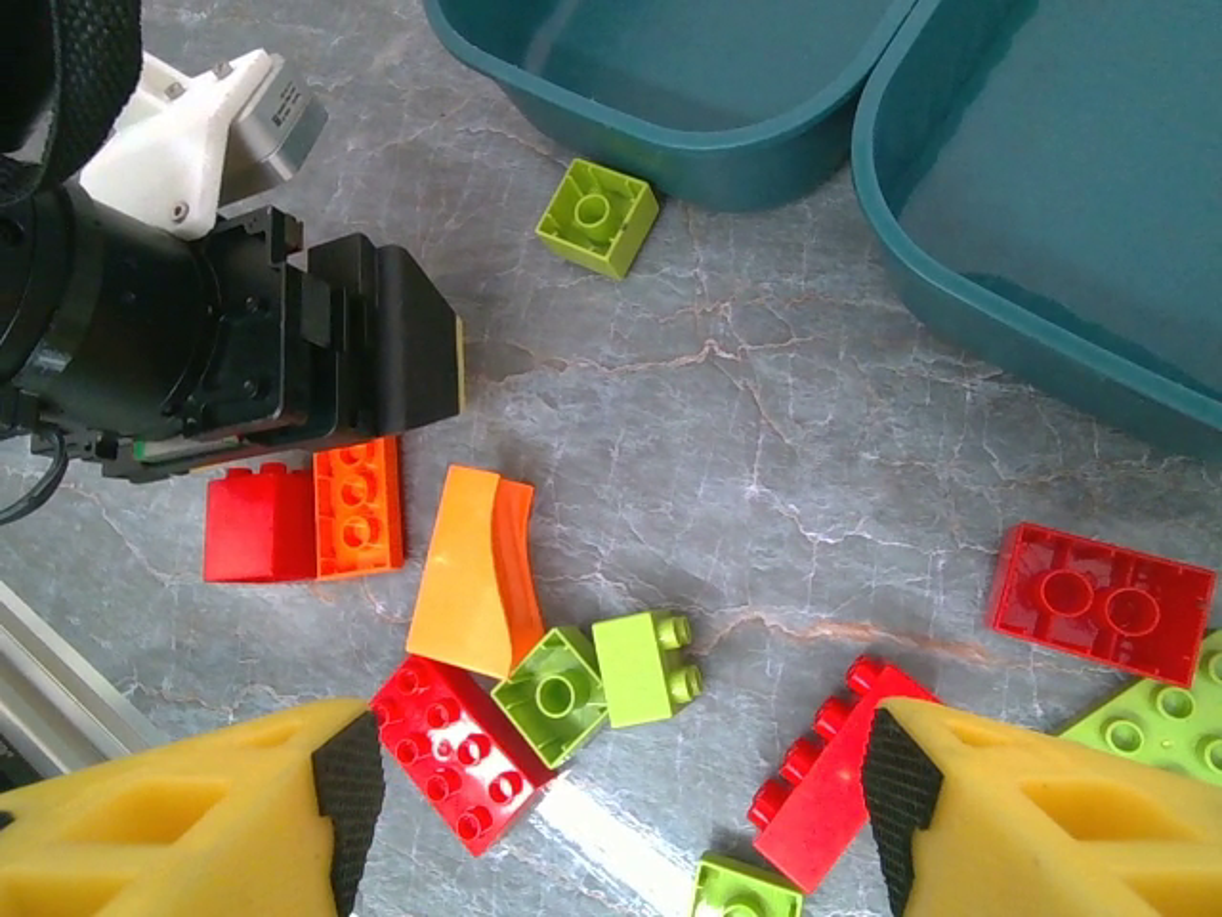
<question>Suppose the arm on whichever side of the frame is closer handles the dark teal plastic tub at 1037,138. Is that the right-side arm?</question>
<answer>yes</answer>
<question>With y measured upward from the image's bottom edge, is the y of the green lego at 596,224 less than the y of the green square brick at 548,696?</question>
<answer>no</answer>
